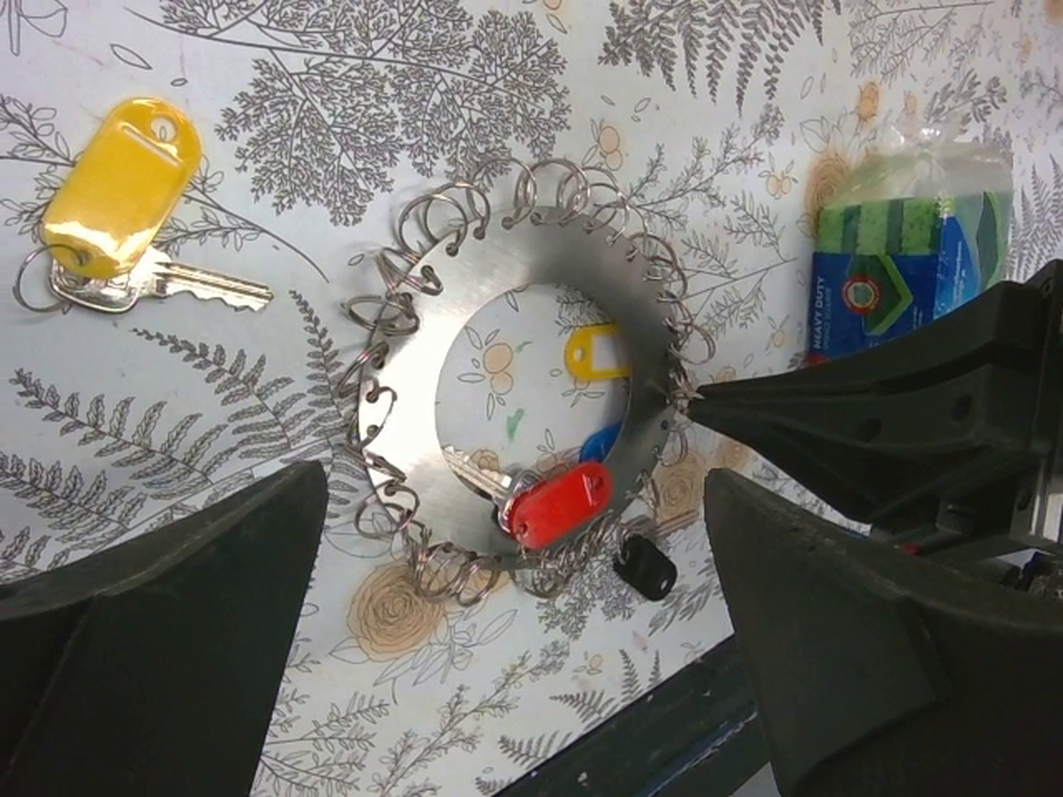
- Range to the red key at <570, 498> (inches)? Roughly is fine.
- Estimated at 10 inches.
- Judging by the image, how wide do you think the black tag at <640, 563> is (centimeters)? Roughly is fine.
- Looks like 2 centimeters.
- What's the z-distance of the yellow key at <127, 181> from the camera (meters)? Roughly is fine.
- The depth is 0.16 meters.
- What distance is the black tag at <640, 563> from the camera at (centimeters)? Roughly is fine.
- Estimated at 31 centimeters.
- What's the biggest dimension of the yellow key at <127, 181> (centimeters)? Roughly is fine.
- It comes to about 5 centimeters.
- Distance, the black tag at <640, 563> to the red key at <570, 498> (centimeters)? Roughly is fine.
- Close to 7 centimeters.
